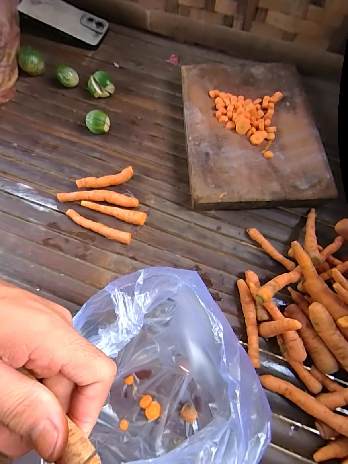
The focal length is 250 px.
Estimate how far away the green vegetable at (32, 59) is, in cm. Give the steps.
Endpoints: (30, 46), (30, 75)
Actual size ≈ 5.6 cm
Size in the image = 75 − 46 = 29 px
Distance = focal length × actual size / size in the image = 250 × 5.6 / 29 = 48.3 cm
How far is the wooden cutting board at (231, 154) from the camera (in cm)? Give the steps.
Endpoints: (185, 141), (322, 142)
Actual size ≈ 24.2 cm
Size in the image = √((322 − 185)² + (142 − 141)²) = 137 px
Distance = focal length × actual size / size in the image = 250 × 24.2 / 137 = 44.2 cm
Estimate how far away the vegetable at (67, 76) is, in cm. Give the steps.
Endpoints: (66, 65), (66, 87)
Actual size ≈ 4.3 cm
Size in the image = 87 − 65 = 22 px
Distance = focal length × actual size / size in the image = 250 × 4.3 / 22 = 48.9 cm
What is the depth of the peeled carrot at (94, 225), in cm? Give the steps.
Endpoints: (65, 214), (131, 240)
Actual size ≈ 10.7 cm
Size in the image = √((131 − 65)² + (240 − 214)²) = 71 px
Distance = focal length × actual size / size in the image = 250 × 10.7 / 71 = 37.7 cm
